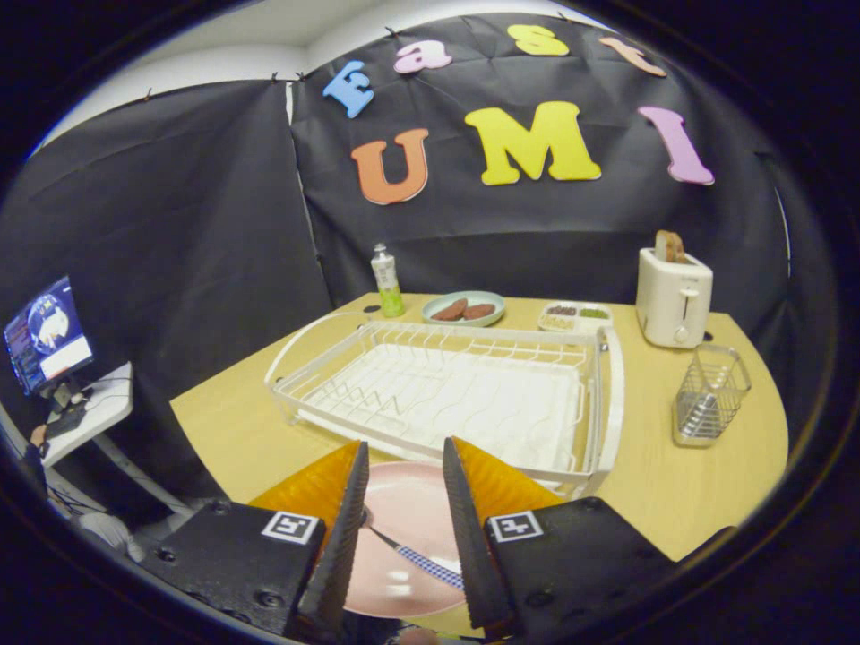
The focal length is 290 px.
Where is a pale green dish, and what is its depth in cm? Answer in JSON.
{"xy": [477, 296], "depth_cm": 77.5}
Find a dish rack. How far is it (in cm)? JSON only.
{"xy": [414, 383], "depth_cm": 43.3}
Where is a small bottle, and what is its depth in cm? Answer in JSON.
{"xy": [382, 261], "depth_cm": 69.2}
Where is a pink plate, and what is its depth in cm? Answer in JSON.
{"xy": [394, 504], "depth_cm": 22.5}
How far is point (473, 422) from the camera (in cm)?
33.3
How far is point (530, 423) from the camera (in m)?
0.310
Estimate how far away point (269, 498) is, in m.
0.079
